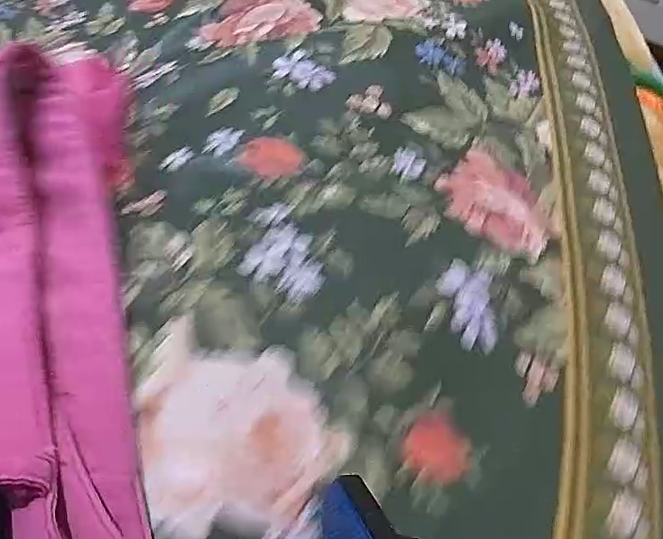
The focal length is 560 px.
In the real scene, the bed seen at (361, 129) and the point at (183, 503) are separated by 166 millimeters, point to point.
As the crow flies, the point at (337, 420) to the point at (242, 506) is 35 millimeters.
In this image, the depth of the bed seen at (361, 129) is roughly 230 millimeters.
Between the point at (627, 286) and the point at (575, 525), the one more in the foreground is the point at (575, 525).
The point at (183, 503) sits 116 millimeters from the camera.
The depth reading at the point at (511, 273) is 192 millimeters.
